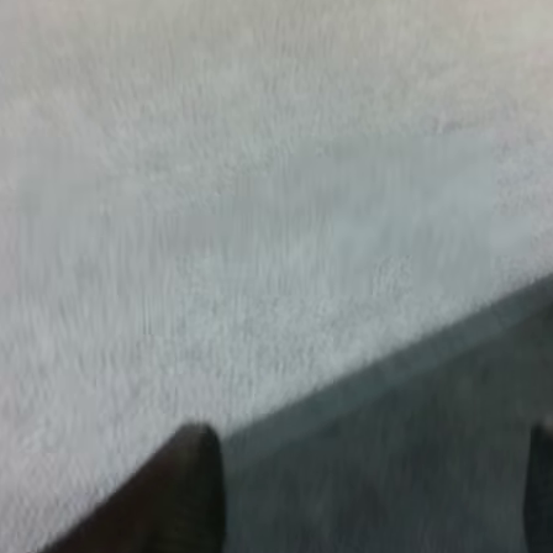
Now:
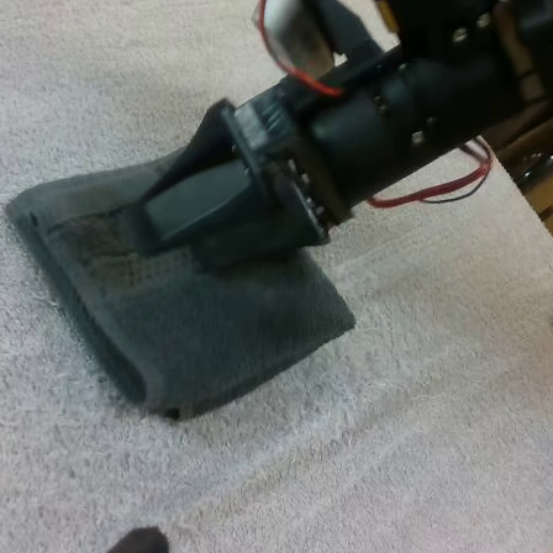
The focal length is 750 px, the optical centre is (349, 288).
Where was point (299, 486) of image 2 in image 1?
out of view
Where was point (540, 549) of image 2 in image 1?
out of view
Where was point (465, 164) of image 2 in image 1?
out of view
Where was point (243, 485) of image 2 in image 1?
out of view
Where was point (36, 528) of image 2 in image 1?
out of view
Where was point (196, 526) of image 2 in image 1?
out of view
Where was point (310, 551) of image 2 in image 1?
out of view
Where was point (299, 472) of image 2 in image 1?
out of view
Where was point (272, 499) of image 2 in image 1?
out of view
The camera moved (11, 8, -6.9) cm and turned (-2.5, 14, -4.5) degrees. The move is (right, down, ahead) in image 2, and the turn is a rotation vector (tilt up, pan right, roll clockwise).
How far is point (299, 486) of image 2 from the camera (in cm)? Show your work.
Match in image 1: out of view, so can't triangulate
Estimated depth ≈ 40.2 cm
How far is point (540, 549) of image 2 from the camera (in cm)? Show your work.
Match in image 1: out of view, so can't triangulate
Estimated depth ≈ 48.8 cm
